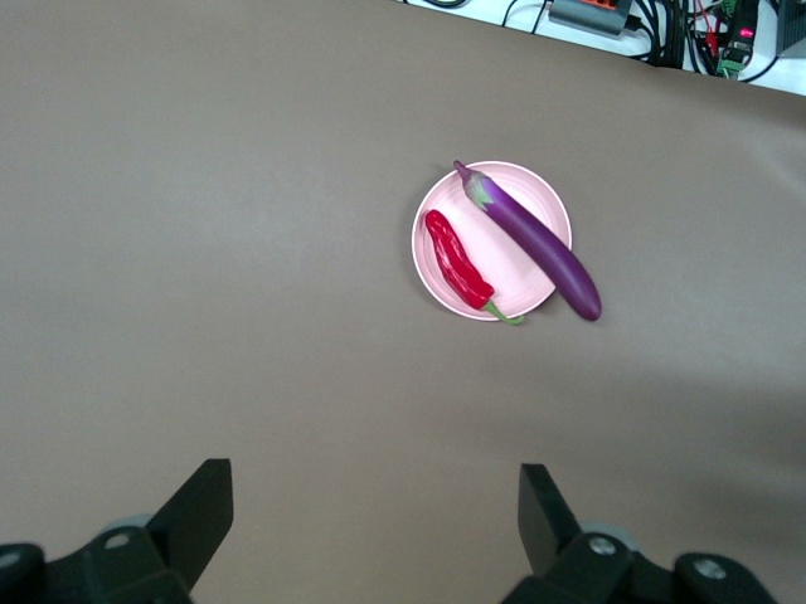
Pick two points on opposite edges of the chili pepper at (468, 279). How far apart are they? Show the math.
True size ≈ 15.7 cm
Edge pixels: (424, 223), (501, 320)
Apparent size = √((501 - 424)² + (320 - 223)²) = 124 px
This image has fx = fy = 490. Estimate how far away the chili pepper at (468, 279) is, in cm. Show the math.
Depth = focal length × true size / apparent size = 490 × 15.7 / 124 = 62.0 cm
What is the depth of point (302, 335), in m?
0.650
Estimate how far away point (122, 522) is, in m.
0.667
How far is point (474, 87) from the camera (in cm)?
63.3
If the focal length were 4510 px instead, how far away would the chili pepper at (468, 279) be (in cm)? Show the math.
Depth = focal length × true size / apparent size = 4510 × 15.7 / 124 = 571.0 cm
